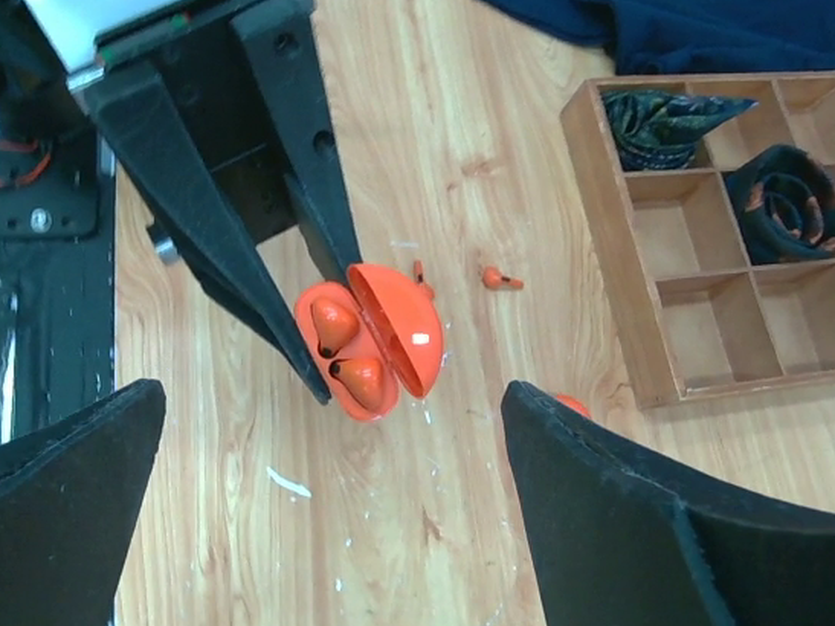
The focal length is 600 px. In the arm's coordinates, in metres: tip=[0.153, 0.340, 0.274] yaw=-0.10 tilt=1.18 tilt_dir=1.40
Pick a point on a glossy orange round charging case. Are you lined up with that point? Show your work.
Glossy orange round charging case: at (394, 348)
Where the gripper would land if lowered straight down: (279, 466)
Error right in the picture ≈ 0.022 m
Error up in the picture ≈ 0.020 m
Picture right, in the arm's axes = (cos(yaw), sin(yaw)) = (cos(-0.10), sin(-0.10)) = (0.995, -0.100)
Picture up, in the arm's axes = (-sin(yaw), cos(yaw)) = (0.100, 0.995)
Move = error right × picture right + error up × picture up = 0.022 × (0.995, -0.100) + 0.020 × (0.100, 0.995) = (0.024, 0.018) m
New position = tip + move = (0.153, 0.340) + (0.024, 0.018) = (0.177, 0.358) m
Distance to move = √(0.024² + 0.018²) = 0.030 m
Lined up (within 0.02 m)? 0.030 ≥ 0.02, so no
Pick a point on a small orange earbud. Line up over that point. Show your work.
Small orange earbud: at (336, 322)
Where the gripper would land if lowered straight down: (279, 466)
Error right in the picture ≈ 0.005 m
Error up in the picture ≈ 0.029 m
Picture right, in the arm's axes = (cos(yaw), sin(yaw)) = (cos(-0.10), sin(-0.10)) = (0.995, -0.100)
Picture up, in the arm's axes = (-sin(yaw), cos(yaw)) = (0.100, 0.995)
Move = error right × picture right + error up × picture up = 0.005 × (0.995, -0.100) + 0.029 × (0.100, 0.995) = (0.008, 0.028) m
New position = tip + move = (0.153, 0.340) + (0.008, 0.028) = (0.161, 0.368) m
Distance to move = √(0.008² + 0.028²) = 0.029 m
Lined up before moving (within 0.02 m)? 0.029 ≥ 0.02, so no
